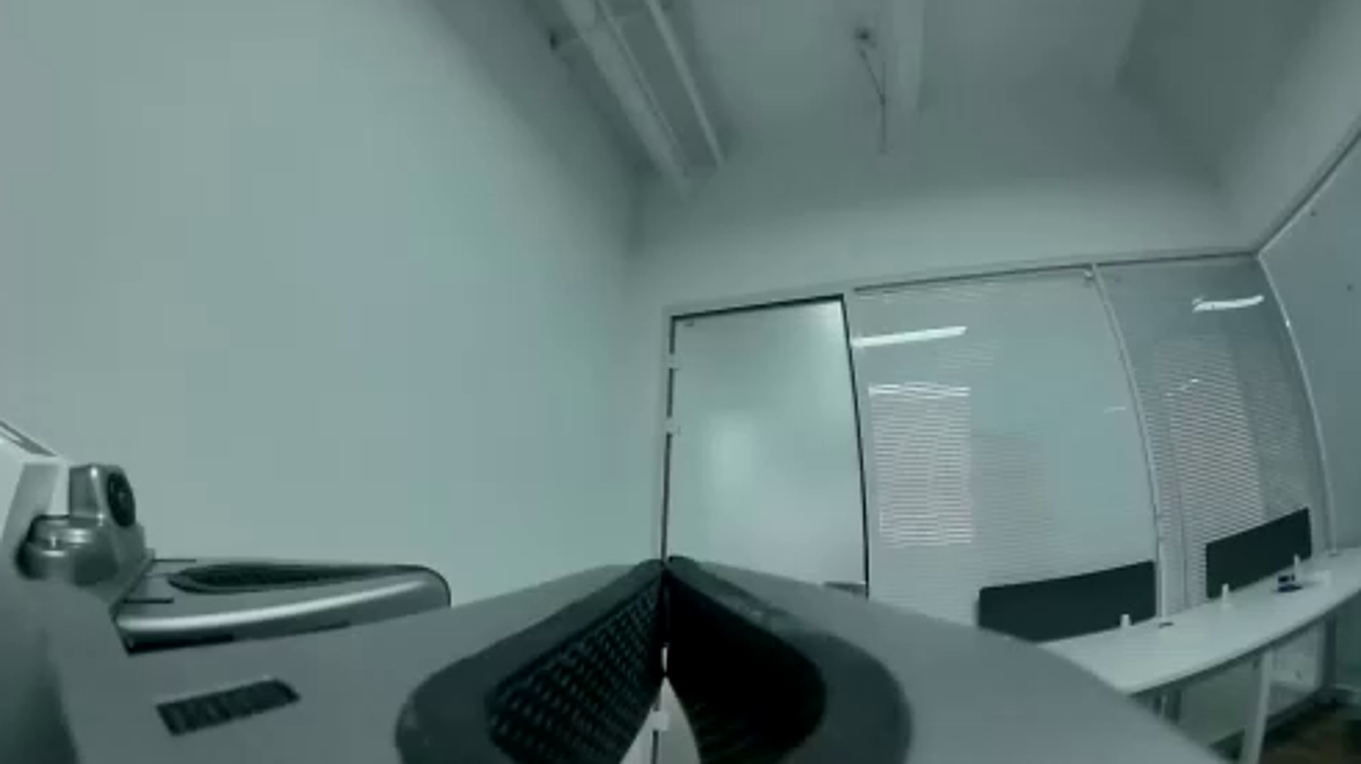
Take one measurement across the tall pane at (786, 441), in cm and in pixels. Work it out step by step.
Physical size ≈ 90.0 cm
Endpoints: (668, 441), (858, 441)
Apparent size = 858 - 668 = 190 px
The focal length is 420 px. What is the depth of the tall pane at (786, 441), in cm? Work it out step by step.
Depth = focal length × physical size / apparent size = 420 × 90.0 / 190 = 198.9 cm
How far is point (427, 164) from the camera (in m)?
1.209
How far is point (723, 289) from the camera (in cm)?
222.8
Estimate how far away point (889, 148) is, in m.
2.166
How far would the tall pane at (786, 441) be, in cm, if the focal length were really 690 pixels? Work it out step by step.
Depth = focal length × physical size / apparent size = 690 × 90.0 / 190 = 326.8 cm
